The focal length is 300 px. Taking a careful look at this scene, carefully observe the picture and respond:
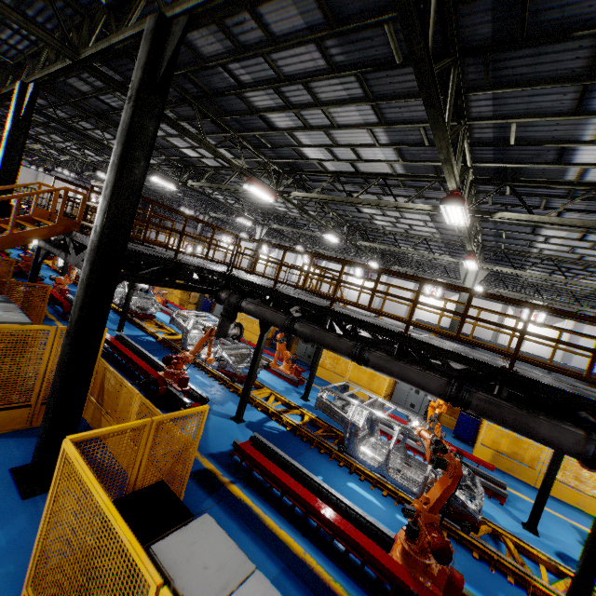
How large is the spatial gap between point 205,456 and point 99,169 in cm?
2159

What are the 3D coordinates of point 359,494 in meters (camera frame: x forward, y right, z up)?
(7.47, 1.55, -4.91)

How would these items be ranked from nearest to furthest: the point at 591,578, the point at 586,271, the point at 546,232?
the point at 591,578, the point at 546,232, the point at 586,271

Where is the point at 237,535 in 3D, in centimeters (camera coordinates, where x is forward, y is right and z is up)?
(533, -107, -424)

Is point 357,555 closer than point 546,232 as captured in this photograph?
Yes

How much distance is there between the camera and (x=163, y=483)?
4.38 metres

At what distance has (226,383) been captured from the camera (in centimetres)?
1147

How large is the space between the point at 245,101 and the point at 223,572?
1010 centimetres

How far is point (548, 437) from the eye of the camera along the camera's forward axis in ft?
15.7

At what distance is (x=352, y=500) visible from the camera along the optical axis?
23.4 ft

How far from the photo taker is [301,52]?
6.17 metres

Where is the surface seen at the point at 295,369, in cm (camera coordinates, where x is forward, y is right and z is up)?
(1377, -11, -329)

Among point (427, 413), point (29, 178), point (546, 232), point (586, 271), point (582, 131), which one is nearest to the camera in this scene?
point (582, 131)

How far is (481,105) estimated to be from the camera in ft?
20.1

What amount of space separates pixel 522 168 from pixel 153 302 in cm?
1722

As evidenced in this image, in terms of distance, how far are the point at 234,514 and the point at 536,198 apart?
460 inches

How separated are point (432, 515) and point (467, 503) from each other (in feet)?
6.22

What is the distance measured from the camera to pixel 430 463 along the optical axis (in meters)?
5.53

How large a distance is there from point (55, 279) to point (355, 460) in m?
16.6

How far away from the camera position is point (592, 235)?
1045 centimetres

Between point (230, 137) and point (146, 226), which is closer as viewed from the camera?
point (146, 226)

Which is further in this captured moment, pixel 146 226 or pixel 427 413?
pixel 427 413

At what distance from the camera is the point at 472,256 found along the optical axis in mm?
13164
